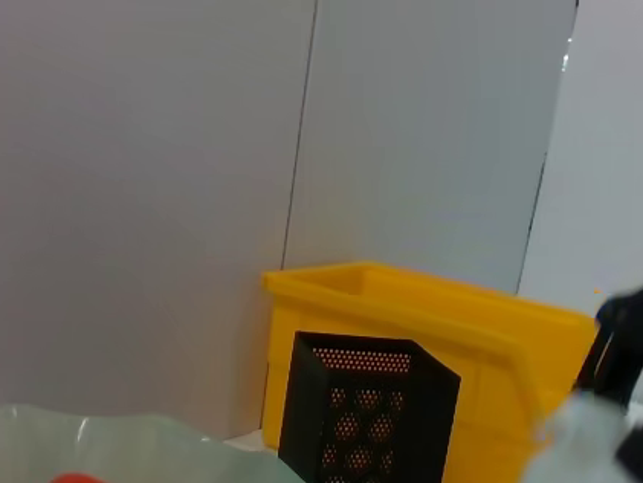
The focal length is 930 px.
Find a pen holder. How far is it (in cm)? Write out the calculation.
Position in the image: (368, 451)
Opposite edges: (279, 442), (443, 466)
Size in the image = √((443 − 279)² + (466 − 442)²) = 166 px
Actual size ≈ 9.1 cm
Distance from the camera = focal length × actual size ÷ size in the image = 930 × 9.1 ÷ 166 = 51.0 cm
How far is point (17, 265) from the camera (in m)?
0.47
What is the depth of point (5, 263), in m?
0.46
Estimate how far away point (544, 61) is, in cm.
89.4
